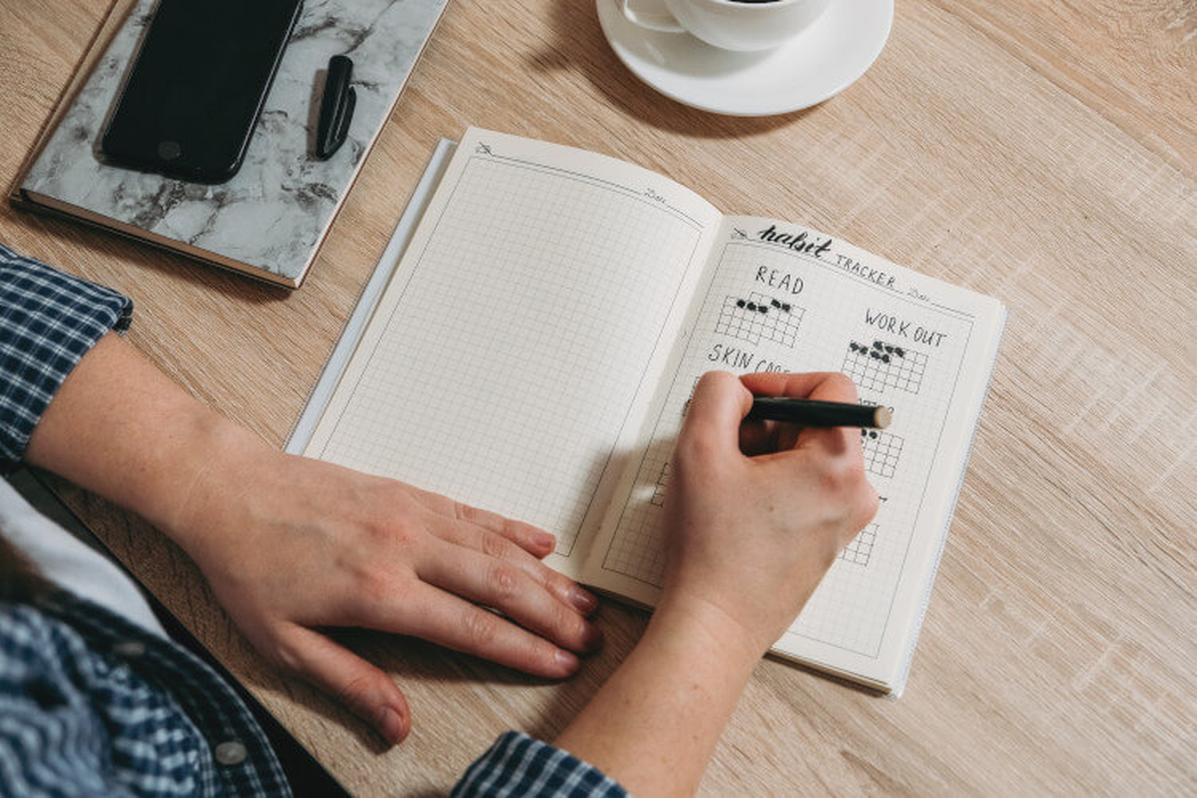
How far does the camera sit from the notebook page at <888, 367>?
The camera sees the notebook page at <888, 367> at a depth of 0.629 m.
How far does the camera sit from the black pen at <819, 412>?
The camera sees the black pen at <819, 412> at a depth of 0.564 m.
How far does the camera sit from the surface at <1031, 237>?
The camera sees the surface at <1031, 237> at a depth of 0.662 m.
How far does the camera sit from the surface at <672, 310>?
The camera sees the surface at <672, 310> at a depth of 0.644 m.
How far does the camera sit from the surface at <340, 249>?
The camera sees the surface at <340, 249> at a depth of 0.668 m.
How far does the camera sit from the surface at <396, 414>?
The camera sees the surface at <396, 414> at a depth of 0.629 m.
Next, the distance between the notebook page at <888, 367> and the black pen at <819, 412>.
Going straight from the notebook page at <888, 367> to the black pen at <819, 412> covers 0.084 m.
